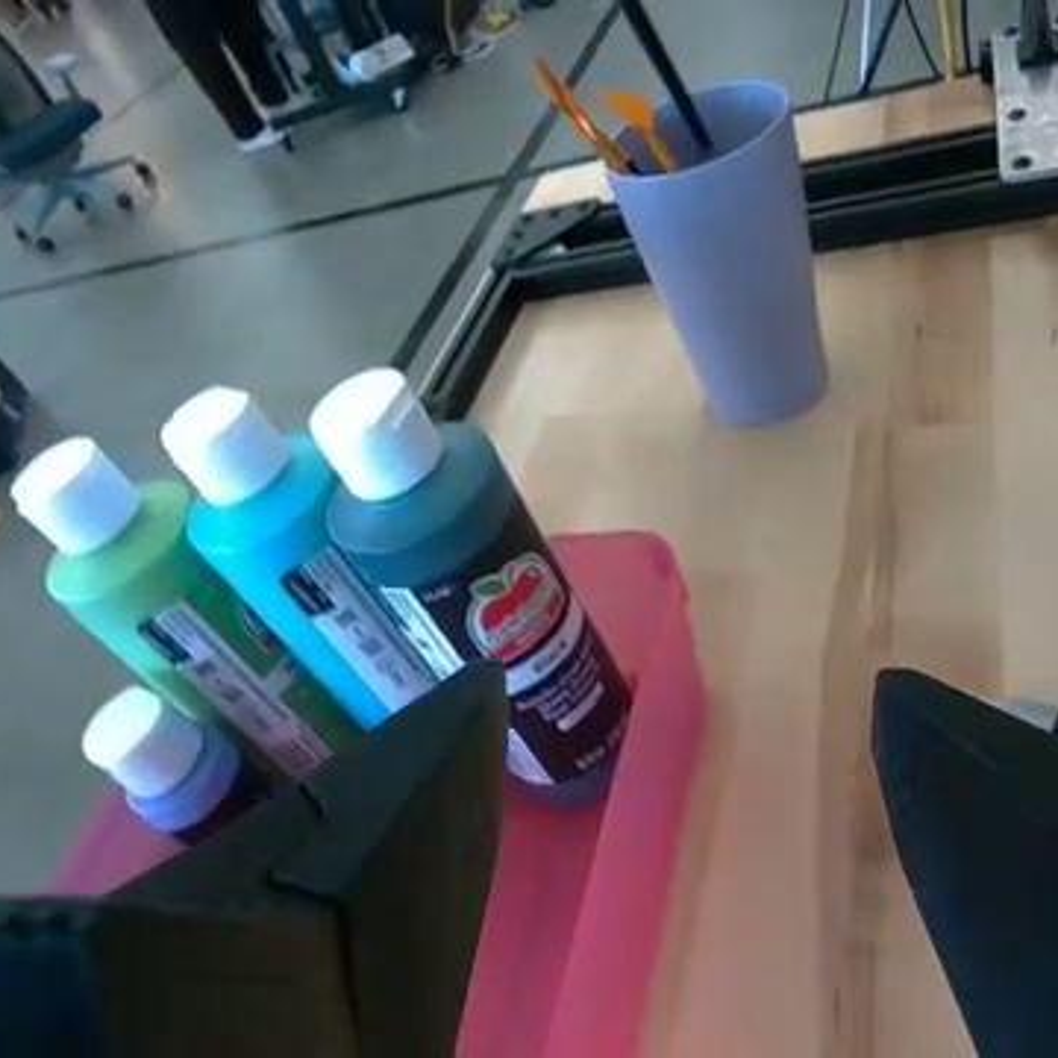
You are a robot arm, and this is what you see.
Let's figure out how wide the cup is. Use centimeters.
6.7 cm

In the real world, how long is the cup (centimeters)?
12.3 cm

